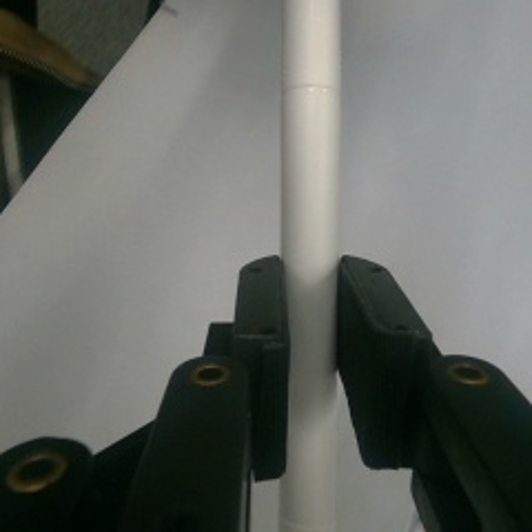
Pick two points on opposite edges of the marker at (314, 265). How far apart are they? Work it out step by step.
True span ≈ 1.0 cm
Endpoints: (283, 265), (334, 266)
Span in the image = √((334 - 283)² + (266 - 265)²) = 51 px
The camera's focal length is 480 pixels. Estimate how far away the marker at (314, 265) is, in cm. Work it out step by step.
Depth = focal length × true span / span in the image = 480 × 1.0 / 51 = 9.4 cm
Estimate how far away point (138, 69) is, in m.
0.219
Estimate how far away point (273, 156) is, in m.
0.225
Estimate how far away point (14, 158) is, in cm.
23.0
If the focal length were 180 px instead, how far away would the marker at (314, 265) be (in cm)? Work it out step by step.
Depth = focal length × true span / span in the image = 180 × 1.0 / 51 = 3.5 cm
